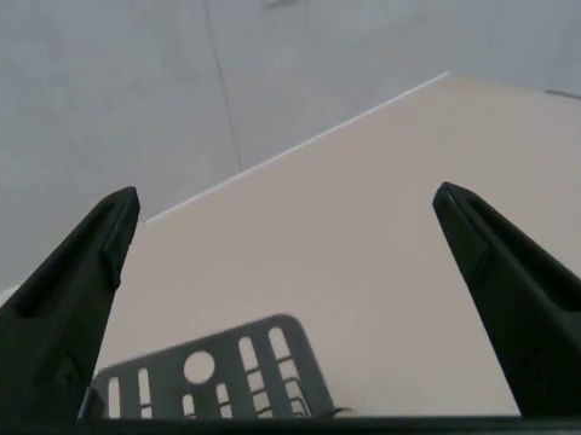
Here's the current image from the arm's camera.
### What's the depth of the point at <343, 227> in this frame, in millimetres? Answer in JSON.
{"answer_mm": 492}

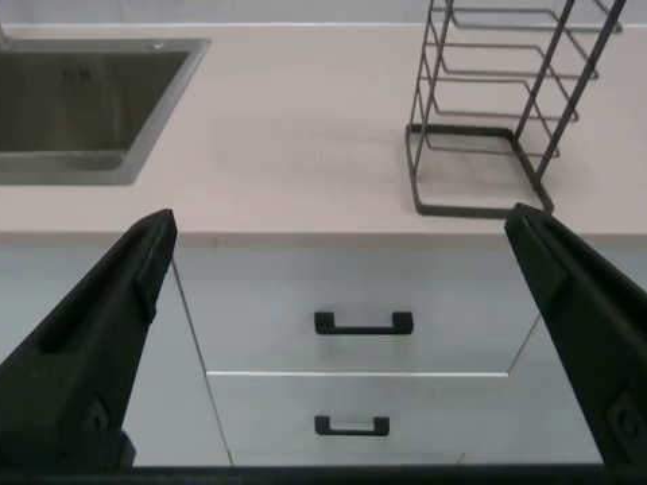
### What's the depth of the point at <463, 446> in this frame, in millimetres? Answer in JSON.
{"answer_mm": 667}

